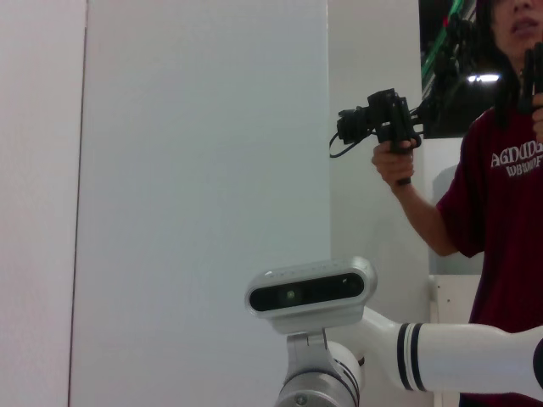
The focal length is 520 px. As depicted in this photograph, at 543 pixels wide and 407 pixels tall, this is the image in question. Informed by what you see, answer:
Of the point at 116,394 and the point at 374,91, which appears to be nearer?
the point at 116,394

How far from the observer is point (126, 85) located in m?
0.83

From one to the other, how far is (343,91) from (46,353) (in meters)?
1.33

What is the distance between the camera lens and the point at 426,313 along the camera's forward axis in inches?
66.20

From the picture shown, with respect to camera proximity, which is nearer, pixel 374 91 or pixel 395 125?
pixel 395 125

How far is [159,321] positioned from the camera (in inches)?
30.59

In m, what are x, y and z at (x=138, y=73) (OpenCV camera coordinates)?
(-0.202, -0.211, 0.827)

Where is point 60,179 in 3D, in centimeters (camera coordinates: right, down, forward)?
(-29.8, -3.9, 75.9)

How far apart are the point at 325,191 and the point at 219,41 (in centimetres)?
29.3

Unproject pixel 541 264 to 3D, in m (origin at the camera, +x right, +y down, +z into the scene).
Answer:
(0.496, 0.105, 0.938)

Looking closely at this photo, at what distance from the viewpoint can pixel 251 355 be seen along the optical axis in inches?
29.98

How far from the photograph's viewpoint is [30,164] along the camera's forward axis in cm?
68.5

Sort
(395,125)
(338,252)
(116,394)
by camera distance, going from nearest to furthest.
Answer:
(116,394), (395,125), (338,252)

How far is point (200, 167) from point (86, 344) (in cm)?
31.6

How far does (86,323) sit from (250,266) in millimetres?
260

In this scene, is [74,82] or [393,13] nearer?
[74,82]

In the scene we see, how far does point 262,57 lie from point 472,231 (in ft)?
2.02

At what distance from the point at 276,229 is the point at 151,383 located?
0.29m

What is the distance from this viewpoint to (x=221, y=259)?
2.561 ft

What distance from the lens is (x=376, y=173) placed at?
5.672 feet

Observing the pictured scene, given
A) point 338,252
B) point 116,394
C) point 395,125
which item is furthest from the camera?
point 338,252

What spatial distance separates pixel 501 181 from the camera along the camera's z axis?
104.3cm

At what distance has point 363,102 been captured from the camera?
1.76 meters
